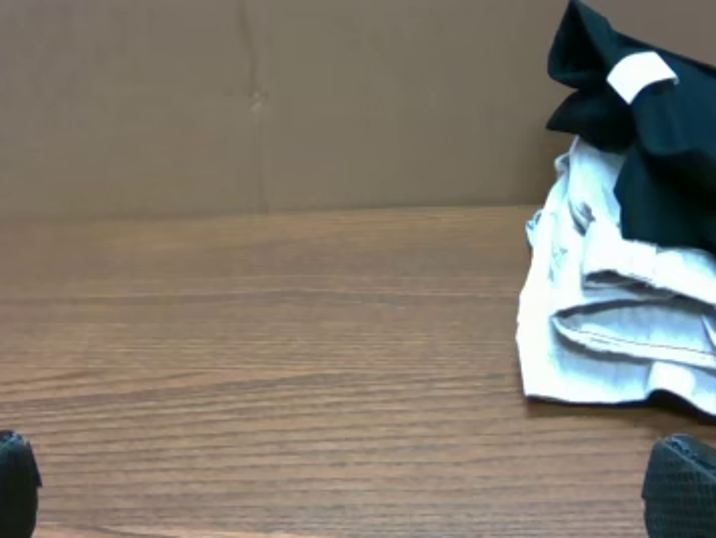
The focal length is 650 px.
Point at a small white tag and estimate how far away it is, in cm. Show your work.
Location: (640, 69)
Opposite edges: (612, 86), (665, 63)
Size in pixels = sqrt((665 - 612)^2 + (86 - 63)^2) = 58 px
Physical size: about 3.1 cm
Depth = focal length * physical size / size in pixels = 650 * 3.1 / 58 = 34.7 cm
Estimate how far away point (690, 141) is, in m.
0.328
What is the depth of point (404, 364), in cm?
41.7
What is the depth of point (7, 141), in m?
0.635
